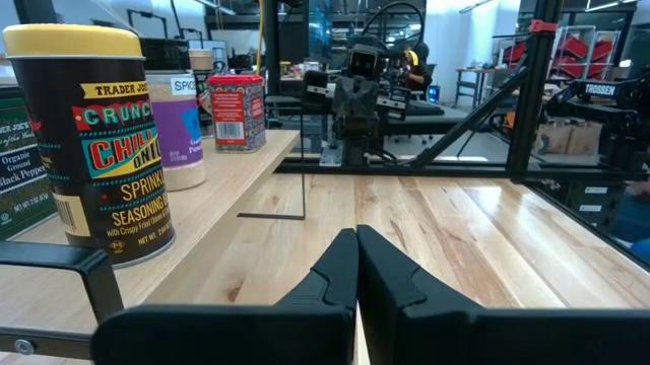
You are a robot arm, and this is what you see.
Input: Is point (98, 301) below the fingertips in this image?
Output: Yes.
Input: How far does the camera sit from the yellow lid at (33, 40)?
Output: The yellow lid at (33, 40) appears at a camera distance of 12.8 cm.
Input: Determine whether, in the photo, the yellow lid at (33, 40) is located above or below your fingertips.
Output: In the photo, the yellow lid at (33, 40) is above the fingertips.
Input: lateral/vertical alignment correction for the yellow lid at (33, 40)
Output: Getting the TCP in line with the yellow lid at (33, 40) takes 12.6 cm to the left and 6.6 cm up.
